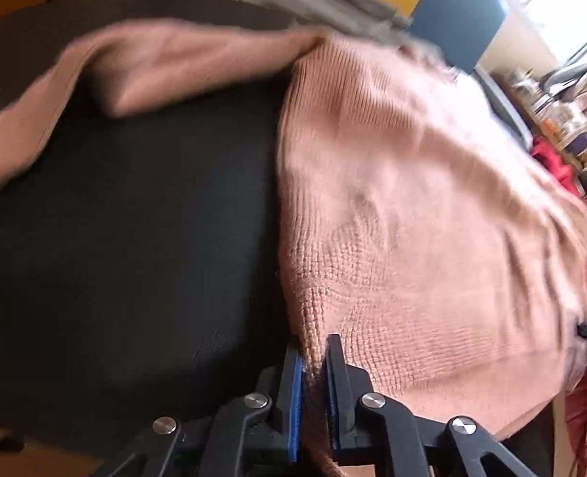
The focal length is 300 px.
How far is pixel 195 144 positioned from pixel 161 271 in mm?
89

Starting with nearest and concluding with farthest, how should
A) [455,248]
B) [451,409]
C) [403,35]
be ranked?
[451,409] → [455,248] → [403,35]

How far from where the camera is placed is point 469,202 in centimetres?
22.8

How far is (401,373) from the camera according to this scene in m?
0.129

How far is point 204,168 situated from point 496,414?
24.5 centimetres

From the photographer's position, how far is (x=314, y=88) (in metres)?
0.202

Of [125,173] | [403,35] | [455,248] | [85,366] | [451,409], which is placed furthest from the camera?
[403,35]

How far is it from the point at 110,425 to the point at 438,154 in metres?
0.295

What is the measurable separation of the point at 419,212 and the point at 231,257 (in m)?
0.131

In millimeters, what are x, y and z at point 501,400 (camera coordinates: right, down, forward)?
(140, 107, 141)

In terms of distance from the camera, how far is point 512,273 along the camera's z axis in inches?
8.26

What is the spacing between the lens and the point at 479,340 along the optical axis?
0.158 meters

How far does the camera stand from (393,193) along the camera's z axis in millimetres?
191

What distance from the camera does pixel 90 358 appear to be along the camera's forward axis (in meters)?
0.106

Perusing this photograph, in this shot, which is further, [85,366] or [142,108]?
[142,108]

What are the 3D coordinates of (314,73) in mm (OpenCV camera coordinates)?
(14, -128, 203)

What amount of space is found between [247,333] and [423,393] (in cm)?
9.6

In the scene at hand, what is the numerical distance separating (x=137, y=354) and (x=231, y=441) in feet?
0.270

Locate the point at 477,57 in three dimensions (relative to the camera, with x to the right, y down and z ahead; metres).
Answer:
(0.749, -0.786, 0.895)

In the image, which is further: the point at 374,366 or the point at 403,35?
the point at 403,35

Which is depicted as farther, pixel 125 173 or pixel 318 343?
pixel 125 173

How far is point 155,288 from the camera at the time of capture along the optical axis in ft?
0.438

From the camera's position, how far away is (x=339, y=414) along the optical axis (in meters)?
0.070
